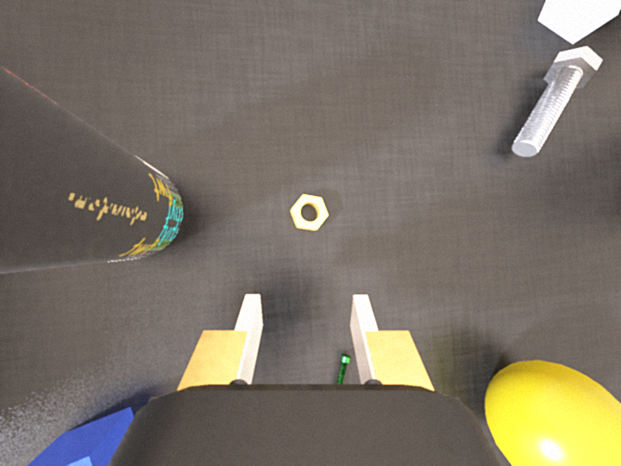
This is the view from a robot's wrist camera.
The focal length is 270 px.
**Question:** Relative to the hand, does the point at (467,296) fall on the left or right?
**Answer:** Confirmed: right.

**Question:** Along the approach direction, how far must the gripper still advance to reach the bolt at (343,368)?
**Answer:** 1.6 centimetres along the approach axis.

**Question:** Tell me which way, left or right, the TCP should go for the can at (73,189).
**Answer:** The answer is left.

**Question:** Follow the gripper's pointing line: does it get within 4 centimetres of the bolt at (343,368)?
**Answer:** No.

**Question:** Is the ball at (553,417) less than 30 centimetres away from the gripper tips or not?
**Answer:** Yes.

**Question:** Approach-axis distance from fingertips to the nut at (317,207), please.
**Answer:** Approximately 6.0 centimetres.

